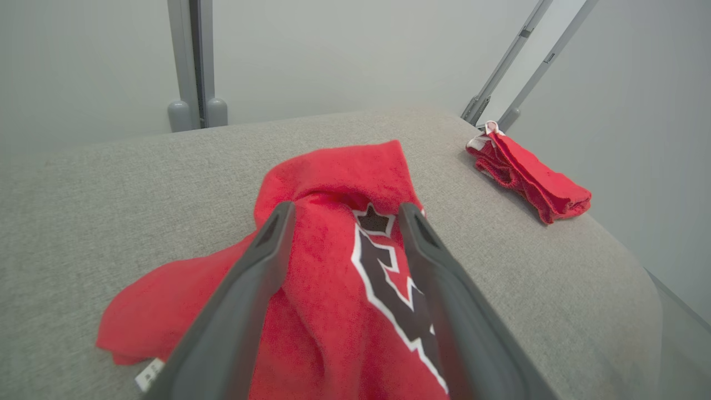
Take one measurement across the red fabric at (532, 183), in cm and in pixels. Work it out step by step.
Real size ≈ 16.6 cm
Opposite edges: (481, 149), (578, 214)
Apparent size = √((578 - 481)² + (214 - 149)²) = 117 px
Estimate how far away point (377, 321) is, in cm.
9.4
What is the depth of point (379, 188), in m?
0.111
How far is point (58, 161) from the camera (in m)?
0.225
